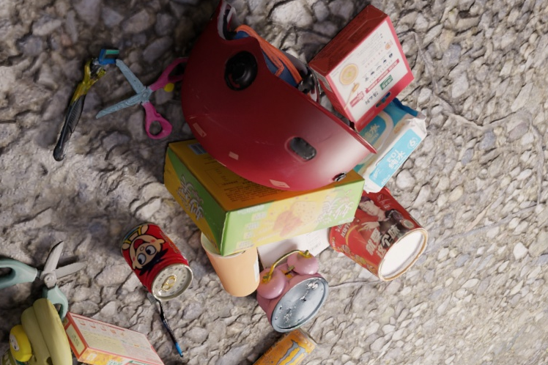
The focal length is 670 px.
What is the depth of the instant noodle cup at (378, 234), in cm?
111.7
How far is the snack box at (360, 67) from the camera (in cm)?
91.8
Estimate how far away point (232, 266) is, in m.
0.956
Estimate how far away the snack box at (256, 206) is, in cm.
86.3
